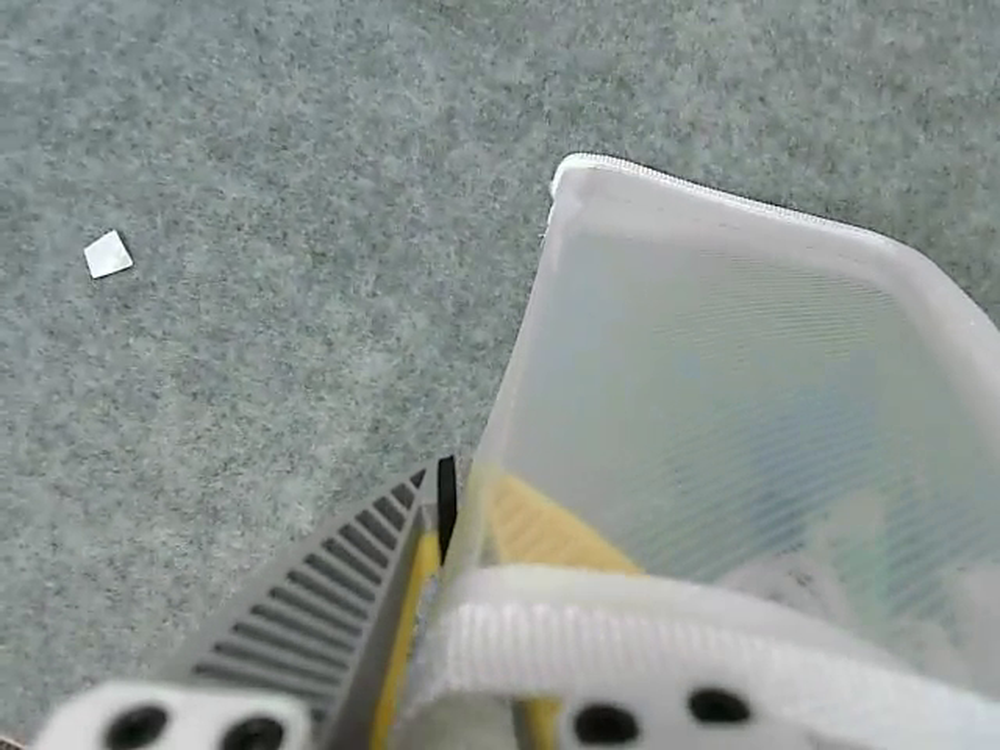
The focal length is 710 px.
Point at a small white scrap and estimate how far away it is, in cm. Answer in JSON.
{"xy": [108, 253], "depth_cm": 23.0}
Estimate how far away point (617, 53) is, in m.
0.223
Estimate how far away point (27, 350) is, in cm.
23.5
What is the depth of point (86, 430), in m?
0.240
